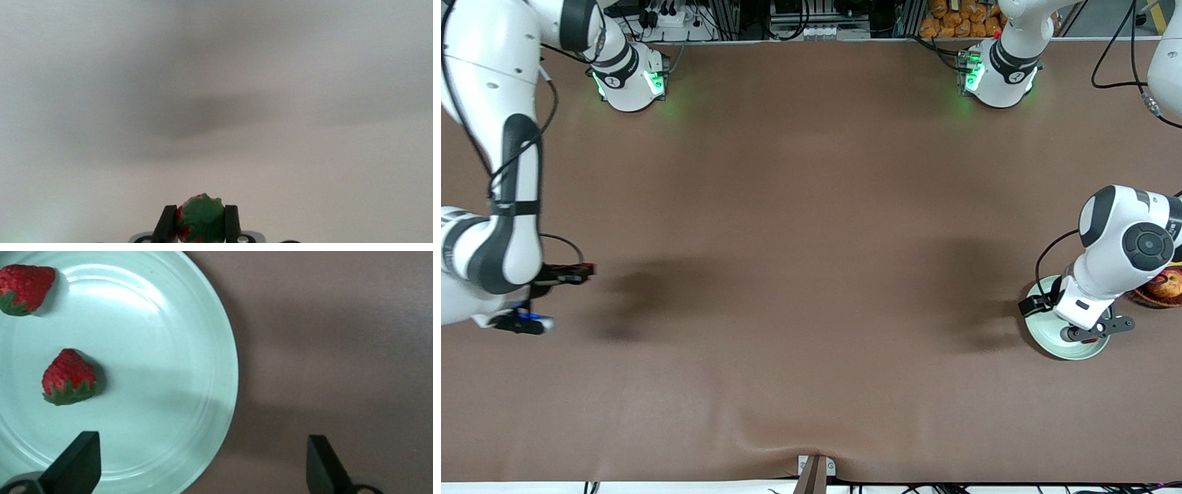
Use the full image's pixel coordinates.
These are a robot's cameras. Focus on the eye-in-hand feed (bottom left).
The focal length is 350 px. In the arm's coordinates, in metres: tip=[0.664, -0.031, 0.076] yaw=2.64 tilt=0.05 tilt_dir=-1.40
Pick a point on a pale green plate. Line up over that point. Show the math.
Pale green plate: pixel (178, 281)
Going straight down, the gripper lands at: (213, 415)
Error right in the image: about -0.021 m
Error up in the image: about 0.086 m
Image right, in the arm's axes = (cos(yaw), sin(yaw)) = (cos(2.64), sin(2.64)) = (-0.877, 0.481)
Image up, in the arm's axes = (-sin(yaw), cos(yaw)) = (-0.481, -0.877)
Move = error right * image right + error up * image up = -0.021 * (-0.877, 0.481) + 0.086 * (-0.481, -0.877) = (-0.023, -0.086) m
New position = tip + move = (0.664, -0.031) + (-0.023, -0.086) = (0.641, -0.117) m
Distance to move = sqrt((-0.023)^2 + (-0.086)^2) = 0.089 m
Lined up already (within 0.02 m)? 0.089 >= 0.02, so no
